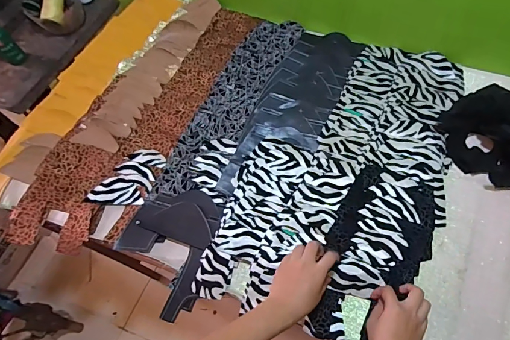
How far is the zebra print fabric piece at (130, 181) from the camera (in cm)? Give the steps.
Endpoints: (99, 205), (156, 151)
True size ≈ 14.7 cm
Size in pixels = √((156 − 99)² + (205 − 151)²) = 79 px
Focal length ≈ 350 px
Distance from the camera = focal length × true size ÷ size in pixels = 350 × 14.7 ÷ 79 = 65.1 cm
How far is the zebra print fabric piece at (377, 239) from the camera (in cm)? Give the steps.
Endpoints: (366, 166), (366, 297)
True size ≈ 22.1 cm
Size in pixels = 297 − 166 = 131 px
Distance from the camera = focal length × true size ÷ size in pixels = 350 × 22.1 ÷ 131 = 59.0 cm
